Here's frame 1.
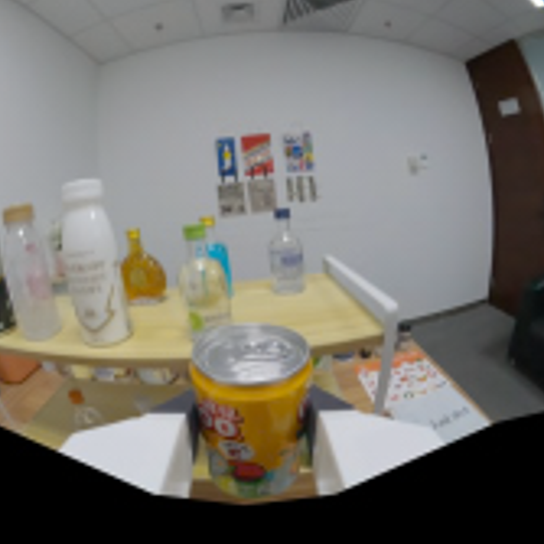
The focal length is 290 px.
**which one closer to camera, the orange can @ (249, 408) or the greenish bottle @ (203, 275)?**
Closer: the orange can

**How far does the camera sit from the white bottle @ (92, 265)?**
20.0 centimetres, roughly.

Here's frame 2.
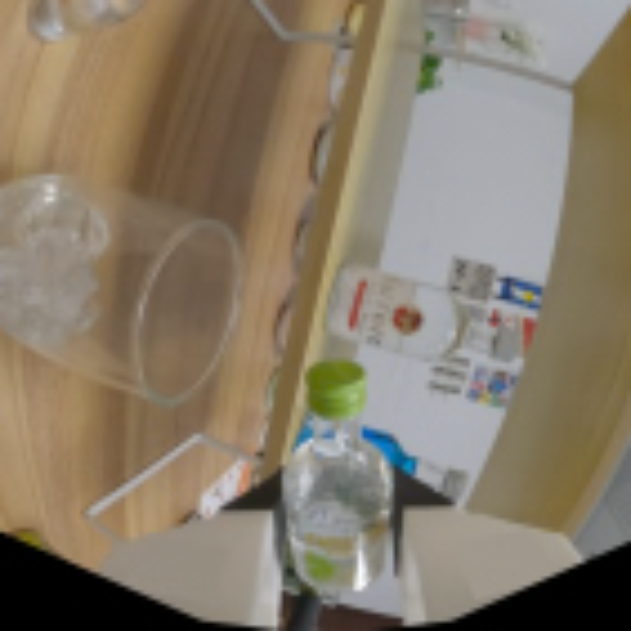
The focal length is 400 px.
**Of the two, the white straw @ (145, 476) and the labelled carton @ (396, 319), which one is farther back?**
That's the white straw.

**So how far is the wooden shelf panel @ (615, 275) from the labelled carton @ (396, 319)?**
Approximately 14.0 centimetres.

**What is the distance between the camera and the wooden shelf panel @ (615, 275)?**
Roughly 17.9 centimetres.

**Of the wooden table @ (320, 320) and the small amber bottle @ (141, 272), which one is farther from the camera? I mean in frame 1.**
The small amber bottle, I'd say.

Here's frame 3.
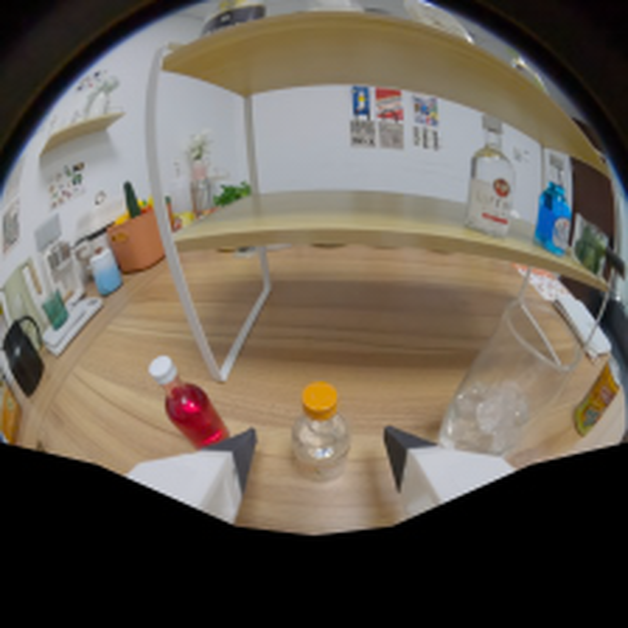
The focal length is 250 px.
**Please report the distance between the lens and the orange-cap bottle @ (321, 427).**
About 12.3 centimetres.

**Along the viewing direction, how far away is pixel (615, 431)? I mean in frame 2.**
The camera is 14.3 centimetres from pixel (615, 431).

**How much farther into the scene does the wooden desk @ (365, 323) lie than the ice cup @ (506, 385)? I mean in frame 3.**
Estimated 22.8 centimetres.

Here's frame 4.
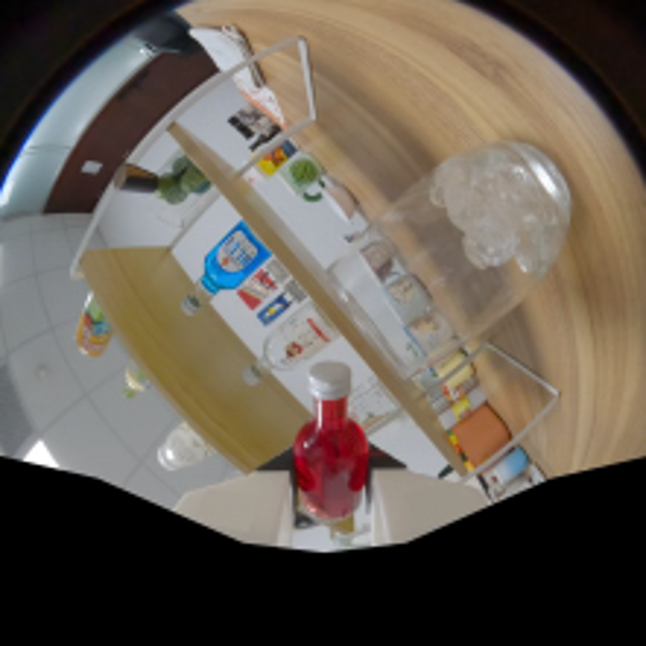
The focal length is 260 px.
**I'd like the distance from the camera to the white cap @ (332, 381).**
The camera is 9.0 centimetres from the white cap @ (332, 381).

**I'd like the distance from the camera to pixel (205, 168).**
It's roughly 14.9 centimetres from the lens.

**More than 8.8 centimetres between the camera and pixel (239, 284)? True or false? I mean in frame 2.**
true

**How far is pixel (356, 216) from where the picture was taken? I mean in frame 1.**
Around 206.1 centimetres.

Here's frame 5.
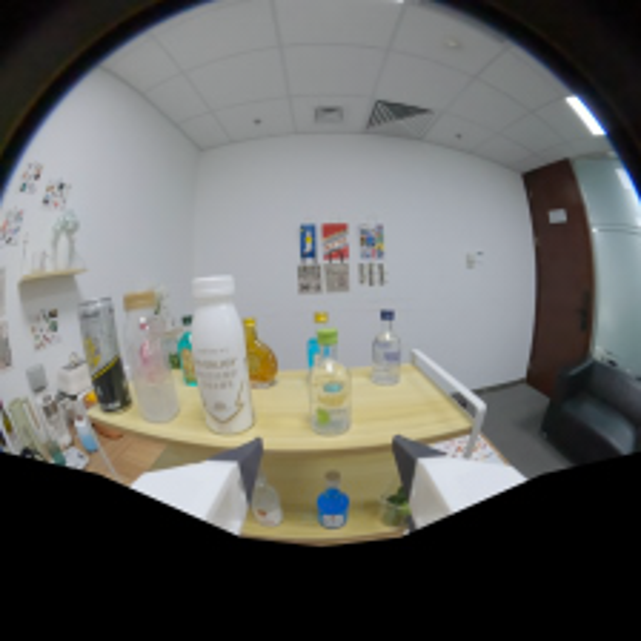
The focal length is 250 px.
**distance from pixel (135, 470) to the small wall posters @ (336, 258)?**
Estimated: 189.5 centimetres.

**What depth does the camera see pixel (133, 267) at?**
Approximately 114.5 centimetres.

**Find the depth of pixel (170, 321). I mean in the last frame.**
About 145.5 centimetres.

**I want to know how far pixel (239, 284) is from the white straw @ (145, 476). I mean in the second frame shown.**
Estimated: 30.1 centimetres.

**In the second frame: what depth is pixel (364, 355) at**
207.3 centimetres from the camera.

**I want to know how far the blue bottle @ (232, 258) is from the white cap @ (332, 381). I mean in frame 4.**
I'd say 13.5 centimetres.

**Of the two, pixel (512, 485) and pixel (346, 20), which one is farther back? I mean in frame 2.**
It would be pixel (346, 20).

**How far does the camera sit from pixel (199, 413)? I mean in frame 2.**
Depth: 44.2 centimetres.

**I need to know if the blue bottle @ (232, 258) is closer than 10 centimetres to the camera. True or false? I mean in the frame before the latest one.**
false

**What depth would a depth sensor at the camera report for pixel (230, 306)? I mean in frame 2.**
14.5 centimetres.

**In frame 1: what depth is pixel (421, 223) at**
About 212.0 centimetres from the camera.

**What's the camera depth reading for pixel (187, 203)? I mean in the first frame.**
Roughly 193.4 centimetres.

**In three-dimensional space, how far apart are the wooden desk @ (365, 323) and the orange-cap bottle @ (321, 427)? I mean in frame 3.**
Straight line: 21.2 centimetres.

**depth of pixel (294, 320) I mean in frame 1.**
25.9 centimetres.

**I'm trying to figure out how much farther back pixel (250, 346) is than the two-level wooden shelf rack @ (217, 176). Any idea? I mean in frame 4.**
Around 202.0 centimetres, I think.

